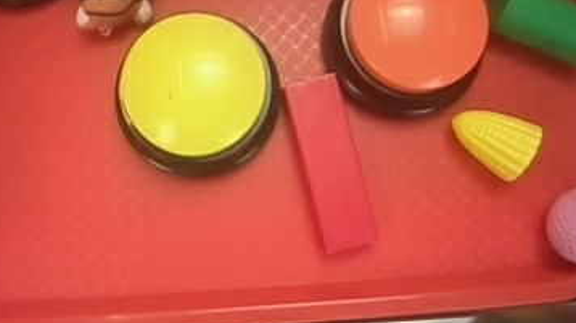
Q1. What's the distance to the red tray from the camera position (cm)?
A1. Its depth is about 29.0 cm.

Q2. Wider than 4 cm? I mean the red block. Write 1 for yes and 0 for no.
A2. 0

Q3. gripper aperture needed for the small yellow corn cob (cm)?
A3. Probably around 2.8 cm.

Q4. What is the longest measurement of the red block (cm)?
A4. It's about 9.2 cm long.

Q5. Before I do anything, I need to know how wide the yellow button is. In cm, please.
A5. Looks like 8.1 cm.

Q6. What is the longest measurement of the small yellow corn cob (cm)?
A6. Around 4.4 cm, longest side.

